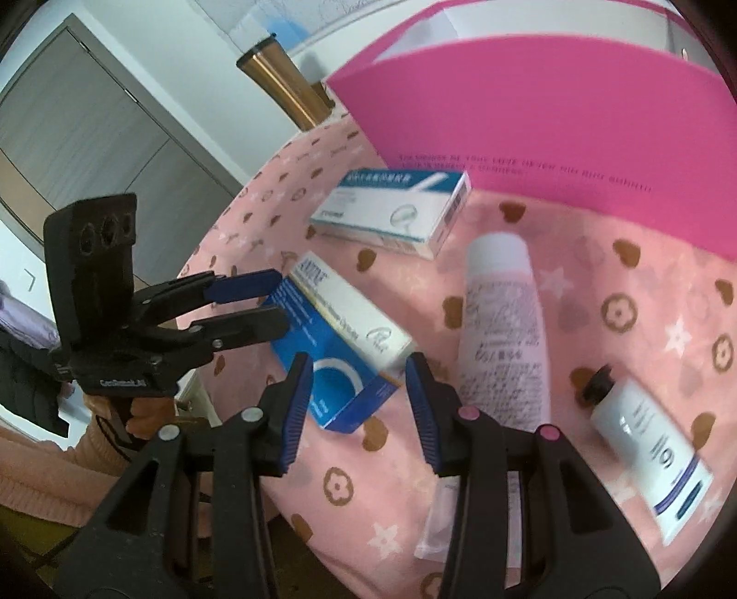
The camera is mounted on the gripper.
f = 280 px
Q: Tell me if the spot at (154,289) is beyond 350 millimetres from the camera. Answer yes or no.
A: No.
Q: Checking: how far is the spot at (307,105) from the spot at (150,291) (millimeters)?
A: 405 millimetres.
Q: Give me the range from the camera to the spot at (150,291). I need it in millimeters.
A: 181 millimetres.
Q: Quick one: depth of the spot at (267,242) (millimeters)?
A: 290 millimetres.
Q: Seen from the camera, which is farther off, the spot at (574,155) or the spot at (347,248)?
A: The spot at (347,248).
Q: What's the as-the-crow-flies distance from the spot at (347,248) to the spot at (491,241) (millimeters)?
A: 120 millimetres.
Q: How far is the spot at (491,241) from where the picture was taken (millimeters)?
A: 117 millimetres.
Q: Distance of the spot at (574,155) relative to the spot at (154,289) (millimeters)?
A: 293 millimetres.
